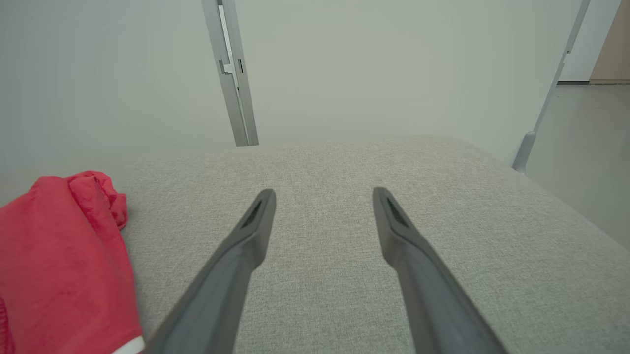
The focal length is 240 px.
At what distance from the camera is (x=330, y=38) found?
66.0 centimetres

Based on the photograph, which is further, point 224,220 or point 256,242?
point 224,220

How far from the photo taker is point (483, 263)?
0.23m

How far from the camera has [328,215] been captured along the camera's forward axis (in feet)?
0.94

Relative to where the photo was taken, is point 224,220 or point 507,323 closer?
point 507,323

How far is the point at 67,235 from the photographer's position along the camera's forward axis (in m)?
0.20

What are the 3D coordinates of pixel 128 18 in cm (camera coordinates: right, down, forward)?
(-48.4, -40.8, 60.7)

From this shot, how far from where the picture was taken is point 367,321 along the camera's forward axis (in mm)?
190

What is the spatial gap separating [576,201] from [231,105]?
1.59m

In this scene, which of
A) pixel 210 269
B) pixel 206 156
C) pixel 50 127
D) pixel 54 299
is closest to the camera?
pixel 210 269

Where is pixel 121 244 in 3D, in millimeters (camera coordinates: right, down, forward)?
(-188, 67, 232)

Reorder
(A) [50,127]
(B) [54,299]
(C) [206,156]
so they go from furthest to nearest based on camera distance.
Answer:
(A) [50,127] → (C) [206,156] → (B) [54,299]

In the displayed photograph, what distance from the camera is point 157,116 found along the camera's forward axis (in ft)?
2.43

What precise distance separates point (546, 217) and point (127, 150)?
1.03 meters

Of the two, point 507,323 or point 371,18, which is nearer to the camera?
point 507,323

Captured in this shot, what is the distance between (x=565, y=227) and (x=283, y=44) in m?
0.69

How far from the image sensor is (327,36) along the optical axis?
0.66m

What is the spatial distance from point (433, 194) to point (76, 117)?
1.01 meters

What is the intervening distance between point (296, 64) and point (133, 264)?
2.037 ft

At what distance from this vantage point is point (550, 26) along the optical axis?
26.15 inches

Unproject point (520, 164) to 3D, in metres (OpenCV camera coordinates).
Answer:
(0.767, -0.042, 0.885)

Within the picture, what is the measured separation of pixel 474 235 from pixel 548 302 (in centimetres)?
8.1

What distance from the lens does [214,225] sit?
0.911 ft
